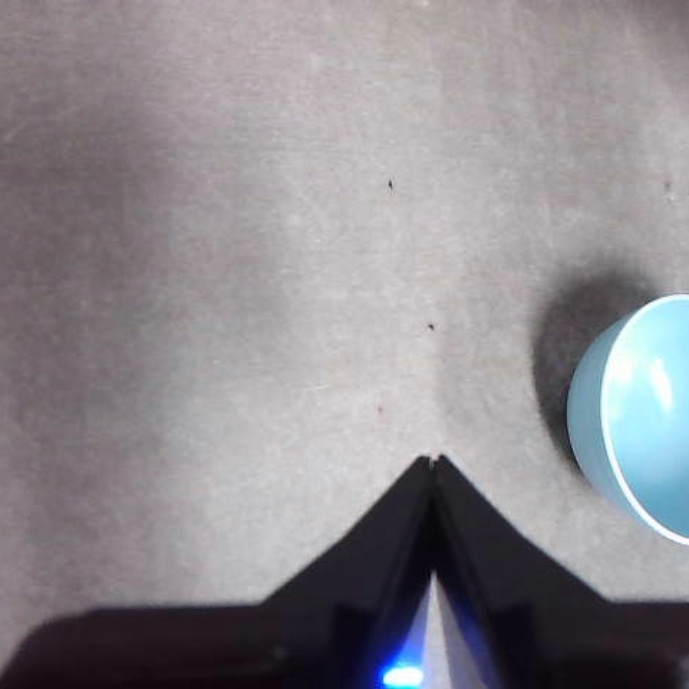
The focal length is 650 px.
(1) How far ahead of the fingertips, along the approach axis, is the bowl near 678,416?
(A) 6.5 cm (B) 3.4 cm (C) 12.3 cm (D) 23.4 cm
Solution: D
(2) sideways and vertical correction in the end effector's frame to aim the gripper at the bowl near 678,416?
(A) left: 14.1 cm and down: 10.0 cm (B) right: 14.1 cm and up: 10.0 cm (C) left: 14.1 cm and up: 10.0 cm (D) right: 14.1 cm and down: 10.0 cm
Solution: D
